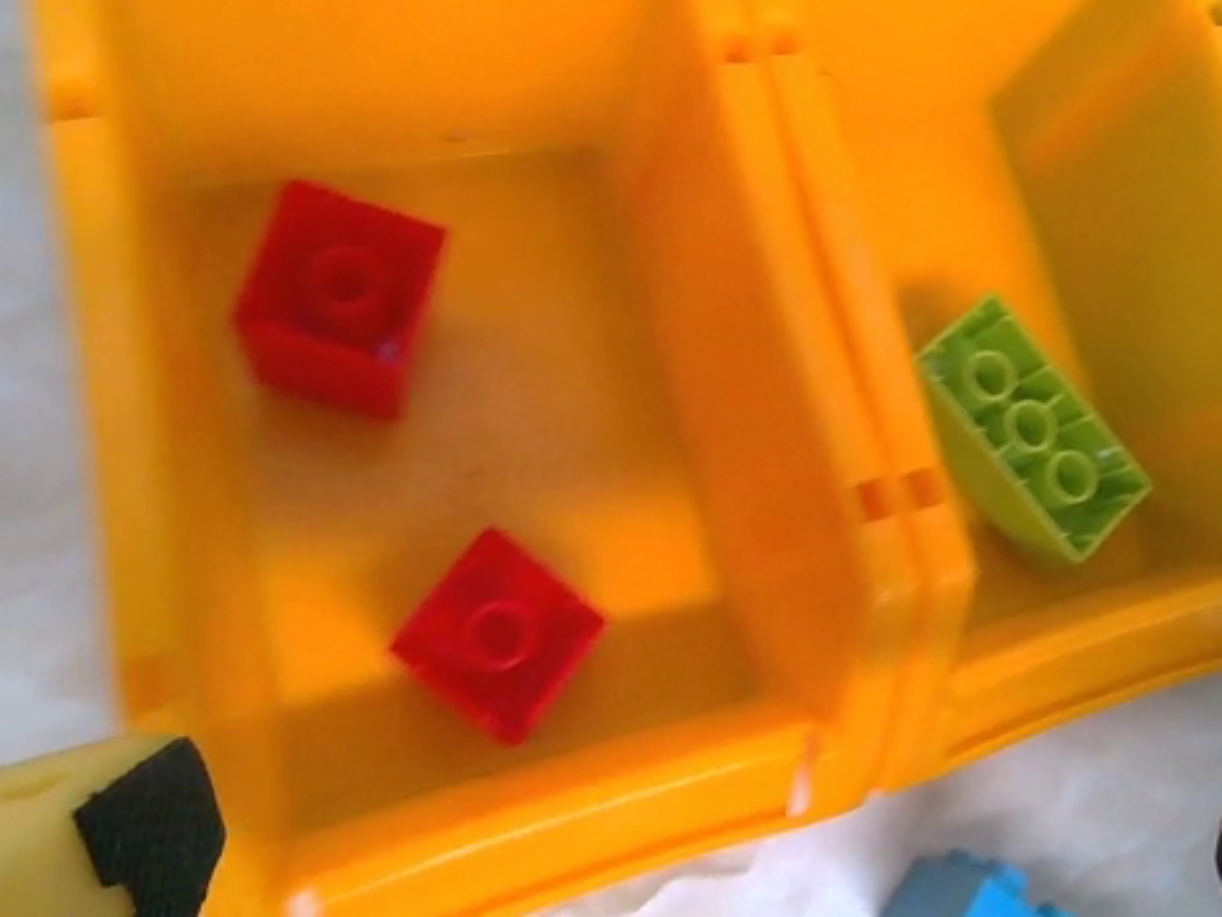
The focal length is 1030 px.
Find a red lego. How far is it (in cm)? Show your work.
Position in the image: (332, 304)
Edge pixels: (249, 272), (419, 324)
Span in the image = sqrt((419 - 249)^2 + (324 - 272)^2) = 178 px
True span ≈ 3.3 cm
Distance = focal length * true span / span in the image = 1030 * 3.3 / 178 = 19.1 cm
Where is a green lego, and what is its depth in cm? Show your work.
Position in the image: (1032, 455)
Edge pixels: (934, 339), (1103, 538)
Span in the image = sqrt((1103 - 934)^2 + (538 - 339)^2) = 261 px
True span ≈ 6.4 cm
Distance = focal length * true span / span in the image = 1030 * 6.4 / 261 = 25.3 cm
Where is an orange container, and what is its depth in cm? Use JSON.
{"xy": [1027, 116], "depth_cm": 29.3}
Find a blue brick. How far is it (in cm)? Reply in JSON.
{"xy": [964, 913], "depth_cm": 21.2}
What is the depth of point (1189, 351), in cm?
25.5
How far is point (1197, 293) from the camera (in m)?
0.249
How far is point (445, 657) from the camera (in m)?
0.204
